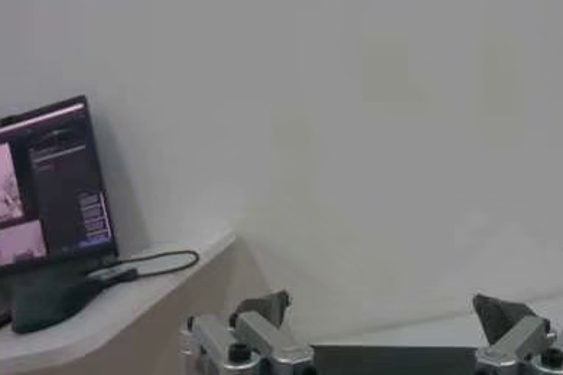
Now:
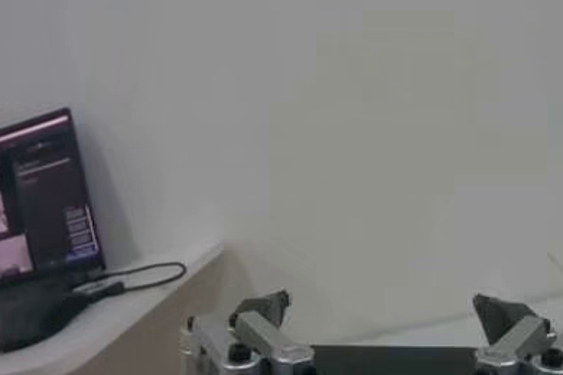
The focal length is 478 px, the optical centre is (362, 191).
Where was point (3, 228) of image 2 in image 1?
[18, 213]
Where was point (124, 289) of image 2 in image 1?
[137, 275]
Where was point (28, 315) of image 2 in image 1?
[44, 298]
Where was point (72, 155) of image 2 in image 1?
[88, 142]
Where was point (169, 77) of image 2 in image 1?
[184, 66]
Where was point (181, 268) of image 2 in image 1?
[193, 256]
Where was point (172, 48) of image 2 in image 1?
[188, 38]
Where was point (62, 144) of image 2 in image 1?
[78, 132]
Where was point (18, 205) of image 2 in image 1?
[33, 191]
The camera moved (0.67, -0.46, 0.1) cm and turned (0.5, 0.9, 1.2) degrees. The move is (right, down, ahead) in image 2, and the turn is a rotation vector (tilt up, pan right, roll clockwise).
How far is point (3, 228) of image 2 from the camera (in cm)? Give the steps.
Match in image 1: (18, 213)
Lens distortion: small
Corrected for the turn = (18, 213) rotated by (-0.5, -0.9, -1.2) degrees = (7, 225)
Disparity in x = 7 − 3 = 4 px, too small to triangulate
Depth ≈ 70.7 cm
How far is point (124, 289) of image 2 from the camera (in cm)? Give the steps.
Match in image 1: (137, 275)
Lens distortion: small
Corrected for the turn = (137, 275) rotated by (-0.5, -0.9, -1.2) degrees = (129, 285)
Disparity in x = 129 − 124 = 5 px, too small to triangulate
Depth ≈ 55.4 cm
